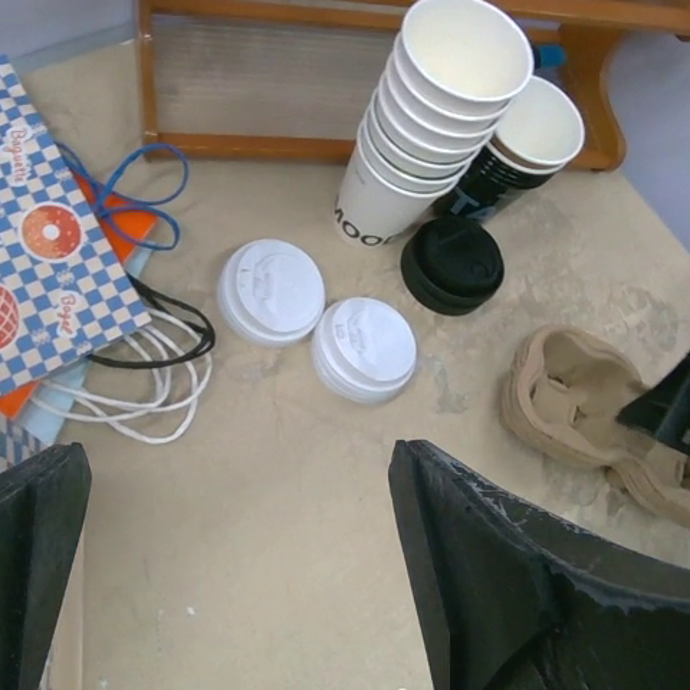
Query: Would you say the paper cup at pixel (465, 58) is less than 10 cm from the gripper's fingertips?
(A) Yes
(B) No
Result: B
